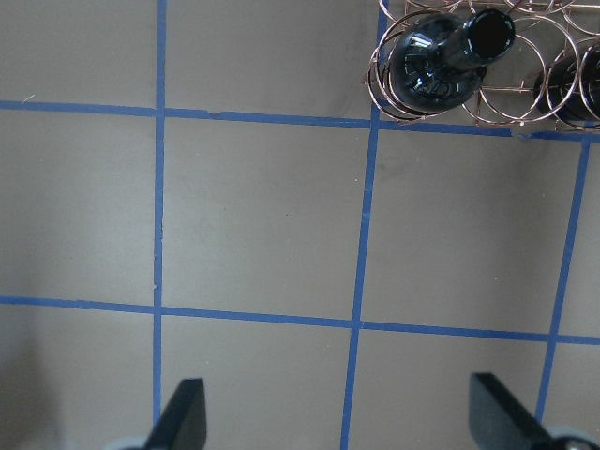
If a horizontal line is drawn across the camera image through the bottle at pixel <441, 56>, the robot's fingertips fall below it.
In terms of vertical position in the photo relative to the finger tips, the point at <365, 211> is further up.
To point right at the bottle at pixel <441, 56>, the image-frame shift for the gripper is up.
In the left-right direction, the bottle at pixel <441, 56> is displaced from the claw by 7.8 cm to the right.
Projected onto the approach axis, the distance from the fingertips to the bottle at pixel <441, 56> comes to 13.6 cm.
